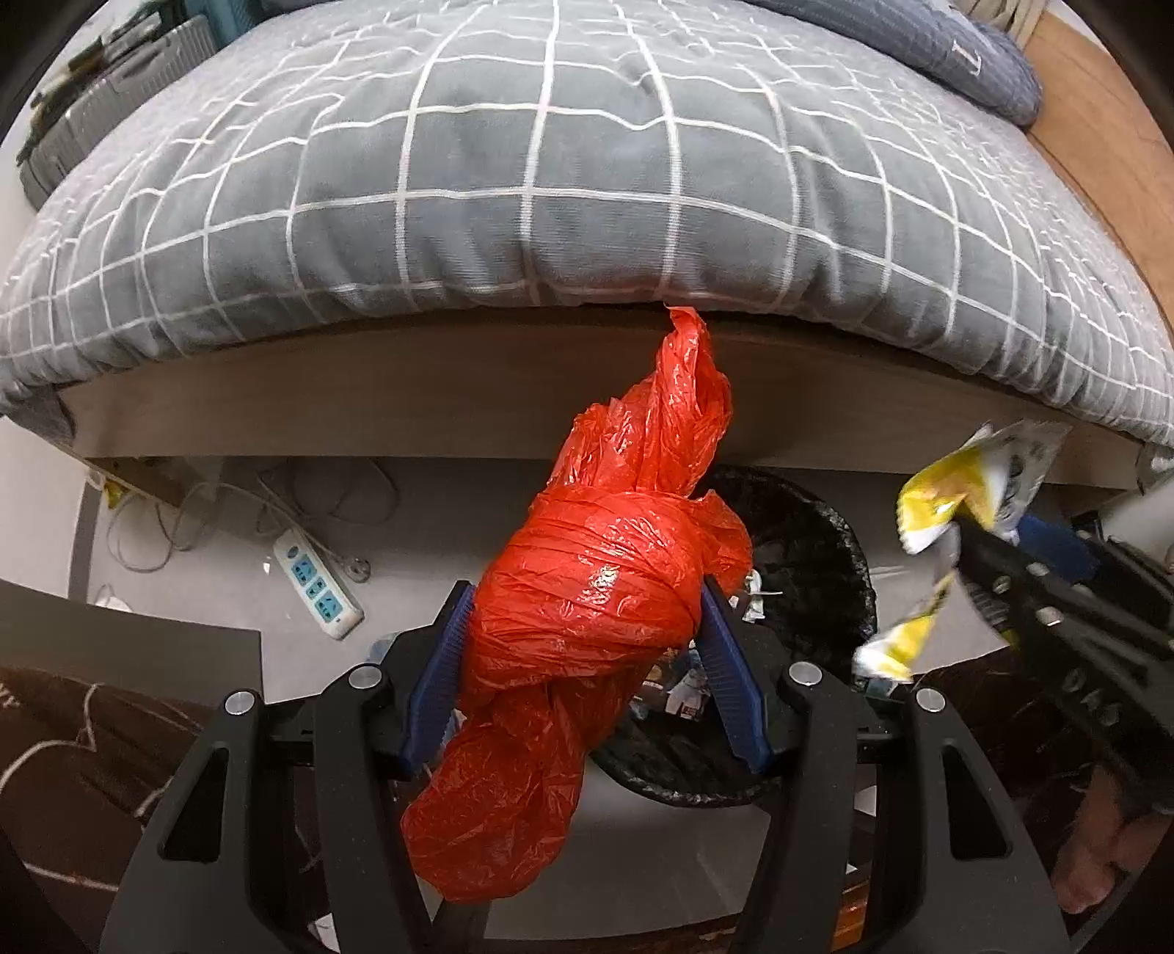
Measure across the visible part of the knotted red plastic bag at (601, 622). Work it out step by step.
Physical size ~ 4.5 cm
Opposite edges: (494, 560), (663, 659)
Size in pixels = sqrt((663 - 494)**2 + (659 - 560)**2) = 196 px
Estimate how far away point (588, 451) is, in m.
0.114
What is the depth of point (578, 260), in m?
0.139
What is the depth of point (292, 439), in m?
0.316
